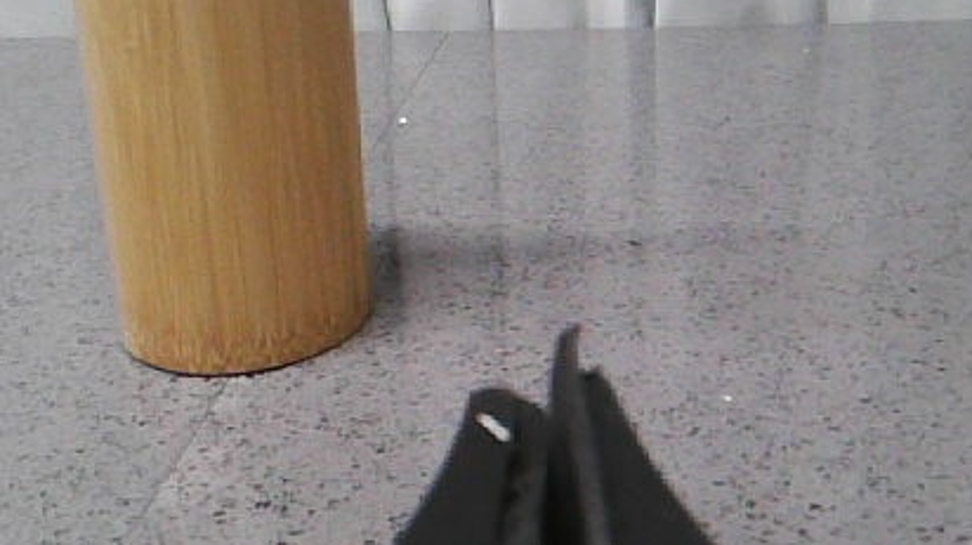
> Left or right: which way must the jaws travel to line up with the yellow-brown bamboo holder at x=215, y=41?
For the yellow-brown bamboo holder at x=215, y=41, it's left.
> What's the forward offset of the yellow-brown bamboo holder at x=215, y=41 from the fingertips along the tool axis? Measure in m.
Around 0.214 m to go.
